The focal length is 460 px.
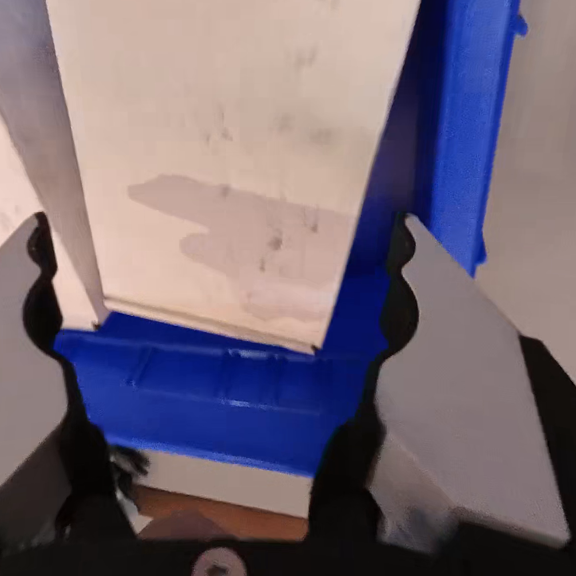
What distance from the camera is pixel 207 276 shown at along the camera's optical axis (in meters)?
0.191

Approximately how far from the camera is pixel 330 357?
222 mm

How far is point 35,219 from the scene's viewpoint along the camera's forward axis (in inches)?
4.43

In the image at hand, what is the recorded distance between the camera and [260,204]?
6.33 inches

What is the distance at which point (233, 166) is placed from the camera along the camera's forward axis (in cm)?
15.2

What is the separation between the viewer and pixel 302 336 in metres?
0.206

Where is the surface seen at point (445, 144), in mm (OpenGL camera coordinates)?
(45, 44, -142)

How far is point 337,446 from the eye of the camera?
9.1 centimetres

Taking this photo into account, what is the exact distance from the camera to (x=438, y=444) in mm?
74

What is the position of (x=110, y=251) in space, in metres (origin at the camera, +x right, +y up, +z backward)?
(-0.078, 0.016, -0.189)

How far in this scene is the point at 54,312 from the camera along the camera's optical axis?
9.9 centimetres

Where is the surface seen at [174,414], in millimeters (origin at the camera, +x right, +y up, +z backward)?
(-55, -57, -211)
